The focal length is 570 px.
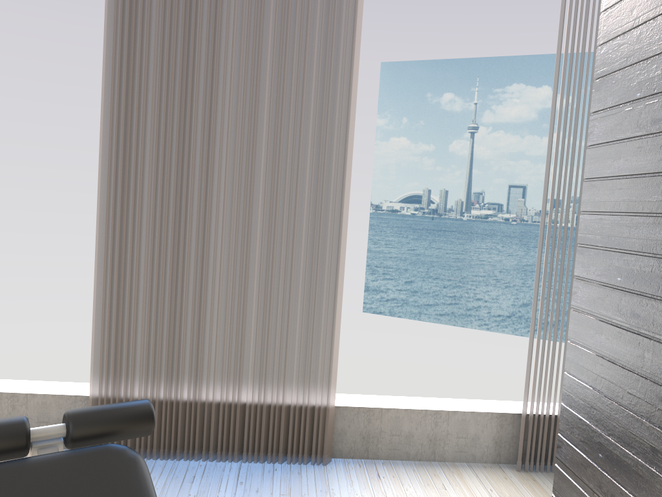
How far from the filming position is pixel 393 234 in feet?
109

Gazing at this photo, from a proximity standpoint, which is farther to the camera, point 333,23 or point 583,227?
point 333,23

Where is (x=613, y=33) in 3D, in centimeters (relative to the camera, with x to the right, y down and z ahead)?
(103, -78, 208)

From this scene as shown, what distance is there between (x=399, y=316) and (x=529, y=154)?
37.5 feet

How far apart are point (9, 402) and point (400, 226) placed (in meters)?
31.0

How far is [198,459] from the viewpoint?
8.75 feet

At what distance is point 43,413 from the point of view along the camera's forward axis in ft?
8.76

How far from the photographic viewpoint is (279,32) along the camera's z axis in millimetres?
2565

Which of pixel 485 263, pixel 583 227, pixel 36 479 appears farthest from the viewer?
pixel 485 263

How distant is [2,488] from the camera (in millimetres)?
1047

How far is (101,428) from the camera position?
1.22 m

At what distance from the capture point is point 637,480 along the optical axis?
1.79 m

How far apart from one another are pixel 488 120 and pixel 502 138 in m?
1.26

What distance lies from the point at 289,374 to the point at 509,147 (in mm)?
29912

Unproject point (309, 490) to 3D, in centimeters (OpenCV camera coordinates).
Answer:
(-9, 104, 246)

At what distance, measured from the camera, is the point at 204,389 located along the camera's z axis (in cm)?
266

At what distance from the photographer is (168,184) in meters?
2.55

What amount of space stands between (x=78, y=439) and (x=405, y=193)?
32281mm

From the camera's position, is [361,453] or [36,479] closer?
[36,479]

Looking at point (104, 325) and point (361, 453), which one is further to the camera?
point (361, 453)

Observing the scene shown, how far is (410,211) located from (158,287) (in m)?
30.8

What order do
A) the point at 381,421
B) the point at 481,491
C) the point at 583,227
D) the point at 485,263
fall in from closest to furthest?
the point at 583,227 → the point at 481,491 → the point at 381,421 → the point at 485,263

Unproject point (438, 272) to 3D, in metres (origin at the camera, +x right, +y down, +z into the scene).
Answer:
(6.06, 1.33, 32.25)
